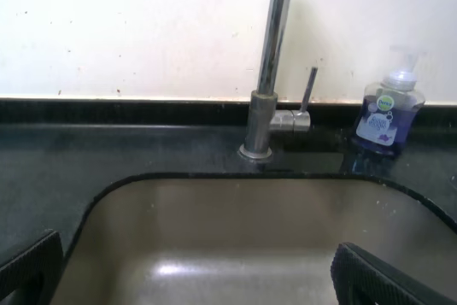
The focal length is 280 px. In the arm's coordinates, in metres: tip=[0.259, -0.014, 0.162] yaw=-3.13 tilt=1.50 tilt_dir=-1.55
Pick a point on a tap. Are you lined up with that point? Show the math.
Tap: at (271, 75)
Spot straight below the gripper: below the picture
Offset right in the picture ≈ 0.093 m
Offset up in the picture ≈ 0.310 m
Picture right, in the arm's axes = (cos(yaw), sin(yaw)) = (cos(-3.13), sin(-3.13)) = (-1.000, -0.012)
Picture up, in the arm's axes = (-sin(yaw), cos(yaw)) = (0.012, -1.000)
Move = offset right * picture right + offset up * picture up = 0.093 * (-1.000, -0.012) + 0.310 * (0.012, -1.000) = (-0.089, -0.311) m
Target = tip + move = (0.259, -0.014) + (-0.089, -0.311) = (0.170, -0.325) m
Length of the move = sqrt((-0.089)^2 + (-0.311)^2) = 0.323 m
Lined up (within 0.02 m)? 0.323 >= 0.02, so no
